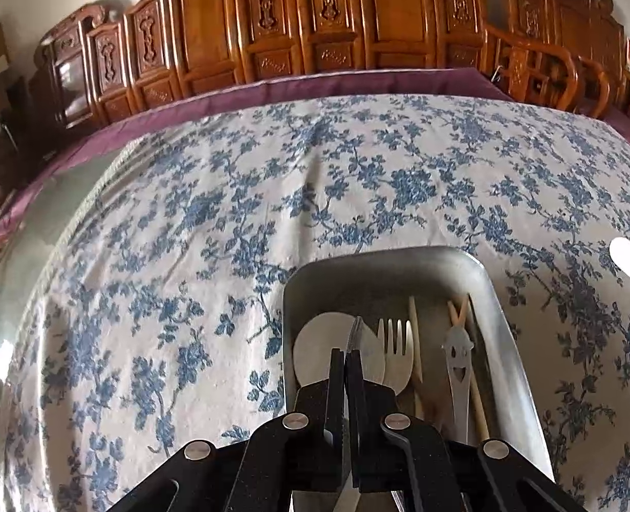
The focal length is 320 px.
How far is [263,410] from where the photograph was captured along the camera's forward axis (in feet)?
0.601

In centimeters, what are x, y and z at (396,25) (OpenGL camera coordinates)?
(26.2, 83.4, -87.7)

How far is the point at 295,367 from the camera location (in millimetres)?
168

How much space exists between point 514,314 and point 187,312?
0.261 m

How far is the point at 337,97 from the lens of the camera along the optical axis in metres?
0.504

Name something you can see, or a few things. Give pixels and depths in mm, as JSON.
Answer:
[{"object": "wooden fork", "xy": [397, 348], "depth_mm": 181}, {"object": "grey metal bin", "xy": [500, 312], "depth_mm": 149}, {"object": "thin metal utensil", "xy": [355, 337], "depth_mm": 173}, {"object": "metal smiley utensil", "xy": [459, 363], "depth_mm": 165}]

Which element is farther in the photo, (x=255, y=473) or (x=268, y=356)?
(x=268, y=356)

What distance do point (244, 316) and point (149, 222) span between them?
194mm

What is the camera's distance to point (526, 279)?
0.723 ft

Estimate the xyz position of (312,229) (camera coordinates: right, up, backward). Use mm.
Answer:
(-2, 25, -288)

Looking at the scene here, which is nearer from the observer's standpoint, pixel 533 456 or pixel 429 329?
pixel 533 456

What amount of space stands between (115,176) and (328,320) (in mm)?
461

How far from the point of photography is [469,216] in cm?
27.5

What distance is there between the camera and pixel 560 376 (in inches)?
6.38

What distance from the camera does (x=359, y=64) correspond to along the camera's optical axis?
3.218 feet

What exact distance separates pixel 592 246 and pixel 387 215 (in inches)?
8.88

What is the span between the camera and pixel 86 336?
0.240m

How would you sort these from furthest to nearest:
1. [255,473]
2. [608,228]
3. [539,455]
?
[608,228], [539,455], [255,473]
